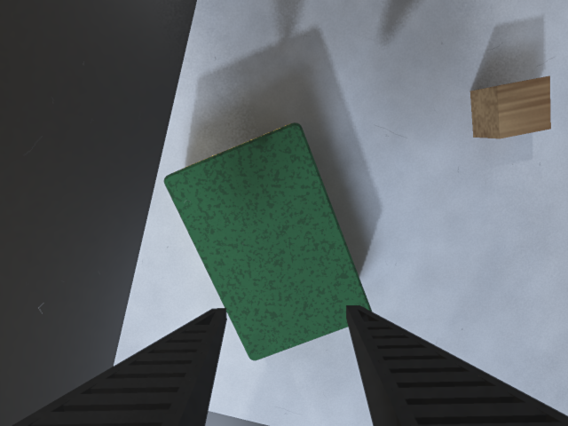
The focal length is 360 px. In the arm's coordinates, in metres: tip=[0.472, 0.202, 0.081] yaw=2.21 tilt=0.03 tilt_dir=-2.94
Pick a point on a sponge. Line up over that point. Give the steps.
Sponge: at (269, 240)
Going straight down, the gripper lands at: (284, 264)
Error right in the image ~ -0.006 m
Error up in the image ~ 0.011 m
Image right, in the arm's axes = (cos(yaw), sin(yaw)) = (cos(2.21), sin(2.21)) = (-0.597, 0.803)
Image up, in the arm's axes = (-sin(yaw), cos(yaw)) = (-0.803, -0.597)
Move = error right * image right + error up * image up = -0.006 * (-0.597, 0.803) + 0.011 * (-0.803, -0.597) = (-0.005, -0.011) m
New position = tip + move = (0.472, 0.202) + (-0.005, -0.011) = (0.467, 0.191) m
Distance to move = sqrt((-0.005)**2 + (-0.011)**2) = 0.012 m
Lined up before moving (within 0.02 m)? 0.012 < 0.02, so yes
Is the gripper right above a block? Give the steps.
Block: at (511, 108)
Going straight down, the gripper lands at: (284, 264)
Error right in the image ~ 0.097 m
Error up in the image ~ 0.062 m
Image right, in the arm's axes = (cos(yaw), sin(yaw)) = (cos(2.21), sin(2.21)) = (-0.597, 0.803)
Image up, in the arm's axes = (-sin(yaw), cos(yaw)) = (-0.803, -0.597)
Move = error right * image right + error up * image up = 0.097 * (-0.597, 0.803) + 0.062 * (-0.803, -0.597) = (-0.108, 0.041) m
New position = tip + move = (0.472, 0.202) + (-0.108, 0.041) = (0.364, 0.243) m
Distance to move = sqrt((-0.108)**2 + 0.041**2) = 0.116 m
Lined up (within 0.02 m)? 0.116 >= 0.02, so no
